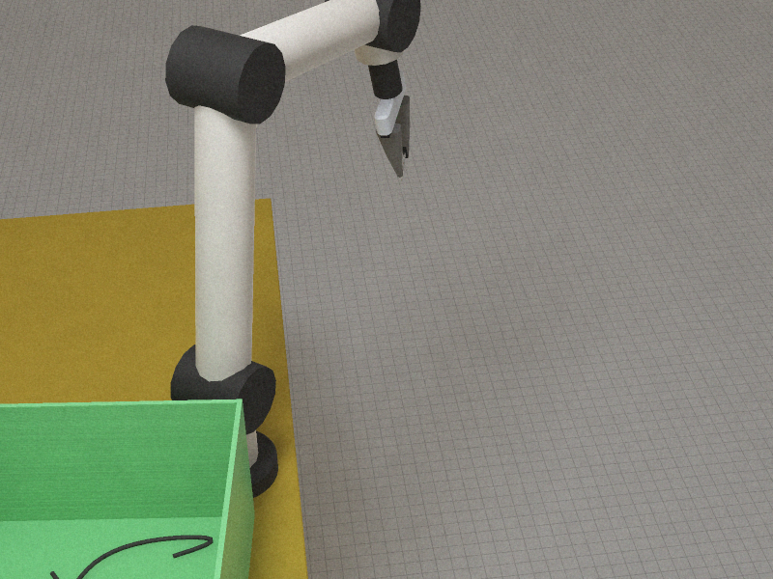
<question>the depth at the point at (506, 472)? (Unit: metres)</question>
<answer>2.96</answer>
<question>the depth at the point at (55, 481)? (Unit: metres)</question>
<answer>1.76</answer>
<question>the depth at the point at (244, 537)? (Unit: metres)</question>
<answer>1.68</answer>
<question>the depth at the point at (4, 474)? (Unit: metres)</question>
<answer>1.75</answer>
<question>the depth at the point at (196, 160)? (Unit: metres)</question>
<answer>1.61</answer>
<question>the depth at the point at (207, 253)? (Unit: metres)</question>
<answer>1.65</answer>
